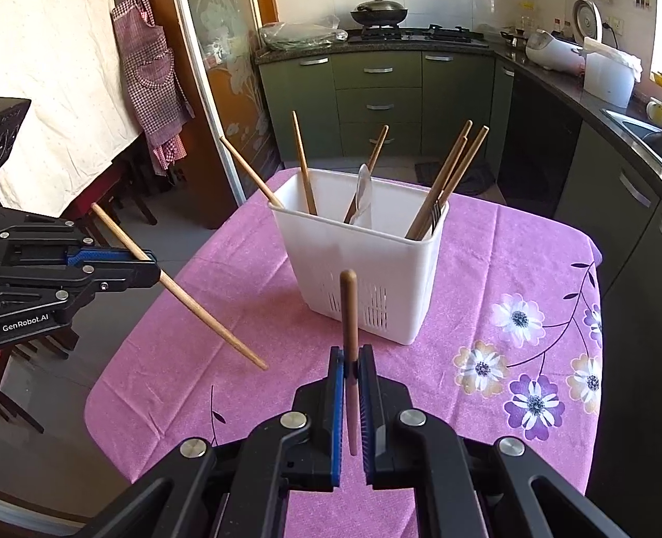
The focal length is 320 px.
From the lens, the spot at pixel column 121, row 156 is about 1.58 metres away.
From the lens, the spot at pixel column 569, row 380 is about 0.26 metres away.
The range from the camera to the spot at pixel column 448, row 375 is 0.30 metres.
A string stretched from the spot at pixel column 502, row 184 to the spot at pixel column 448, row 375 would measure 1.51 metres.
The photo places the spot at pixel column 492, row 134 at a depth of 1.52 metres.
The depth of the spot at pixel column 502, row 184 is 1.47 metres.
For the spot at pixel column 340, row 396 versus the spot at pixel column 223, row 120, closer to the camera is the spot at pixel column 340, row 396.
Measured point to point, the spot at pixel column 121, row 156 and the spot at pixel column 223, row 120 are 0.87 metres apart.
